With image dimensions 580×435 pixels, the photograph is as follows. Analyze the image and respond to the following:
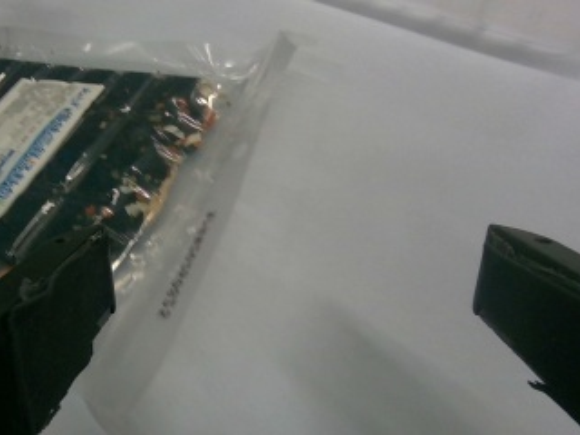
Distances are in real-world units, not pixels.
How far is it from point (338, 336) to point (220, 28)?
22.4cm

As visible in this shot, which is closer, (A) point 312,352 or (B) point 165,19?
(A) point 312,352

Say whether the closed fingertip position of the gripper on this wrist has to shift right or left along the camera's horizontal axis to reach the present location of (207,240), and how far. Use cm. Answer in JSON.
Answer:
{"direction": "left", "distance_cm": 3.6}

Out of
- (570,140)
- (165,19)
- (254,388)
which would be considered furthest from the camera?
(165,19)

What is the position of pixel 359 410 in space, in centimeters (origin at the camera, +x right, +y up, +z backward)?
(2.2, -6.3, -13.0)

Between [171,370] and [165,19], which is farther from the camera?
[165,19]

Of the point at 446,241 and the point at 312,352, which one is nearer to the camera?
the point at 312,352

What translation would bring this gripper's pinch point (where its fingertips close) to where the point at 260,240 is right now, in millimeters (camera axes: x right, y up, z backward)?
(-13, -3, -56)

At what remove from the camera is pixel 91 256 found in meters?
0.078

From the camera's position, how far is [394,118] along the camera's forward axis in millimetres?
204

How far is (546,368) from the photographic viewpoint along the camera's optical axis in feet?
0.250

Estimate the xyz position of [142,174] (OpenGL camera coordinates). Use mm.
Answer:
(-66, 19, -172)

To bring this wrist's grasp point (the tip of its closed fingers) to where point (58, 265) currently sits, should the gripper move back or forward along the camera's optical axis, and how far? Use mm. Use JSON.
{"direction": "back", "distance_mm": 43}

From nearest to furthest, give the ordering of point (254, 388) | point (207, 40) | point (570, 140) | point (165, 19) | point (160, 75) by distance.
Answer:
1. point (254, 388)
2. point (570, 140)
3. point (160, 75)
4. point (207, 40)
5. point (165, 19)

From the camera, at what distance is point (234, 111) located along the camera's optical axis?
0.714ft

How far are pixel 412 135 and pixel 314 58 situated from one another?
8.3 cm

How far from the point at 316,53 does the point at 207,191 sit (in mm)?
117

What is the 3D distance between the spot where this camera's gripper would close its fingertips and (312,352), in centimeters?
5.1

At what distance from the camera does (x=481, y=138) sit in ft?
0.628

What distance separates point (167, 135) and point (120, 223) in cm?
5.2

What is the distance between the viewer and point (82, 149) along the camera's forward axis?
182mm

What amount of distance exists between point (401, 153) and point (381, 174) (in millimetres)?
17

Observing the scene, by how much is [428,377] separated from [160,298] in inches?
4.06

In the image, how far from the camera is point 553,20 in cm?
23.9

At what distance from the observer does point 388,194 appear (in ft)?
0.582

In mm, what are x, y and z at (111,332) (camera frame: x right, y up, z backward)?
(-70, -45, -149)

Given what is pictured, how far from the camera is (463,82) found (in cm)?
21.5
